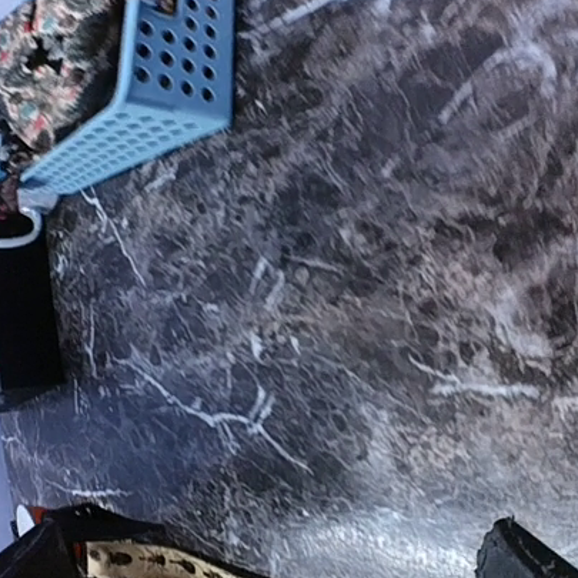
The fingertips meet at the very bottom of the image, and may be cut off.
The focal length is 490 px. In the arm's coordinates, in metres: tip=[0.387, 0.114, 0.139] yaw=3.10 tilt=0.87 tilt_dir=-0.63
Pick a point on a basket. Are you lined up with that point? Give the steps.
Basket: pixel (160, 80)
Going straight down, the gripper lands at: (491, 432)
Error right in the picture ≈ -0.155 m
Error up in the picture ≈ 0.179 m
Picture right, in the arm's axes = (cos(yaw), sin(yaw)) = (cos(3.10), sin(3.10)) = (-0.999, 0.042)
Picture up, in the arm's axes = (-sin(yaw), cos(yaw)) = (-0.042, -0.999)
Move = error right * picture right + error up * picture up = -0.155 * (-0.999, 0.042) + 0.179 * (-0.042, -0.999) = (0.147, -0.185) m
Target = tip + move = (0.387, 0.114) + (0.147, -0.185) = (0.534, -0.071) m
Length of the move = sqrt(0.147^2 + (-0.185)^2) = 0.236 m
Lined up (within 0.02 m)? 0.236 >= 0.02, so no
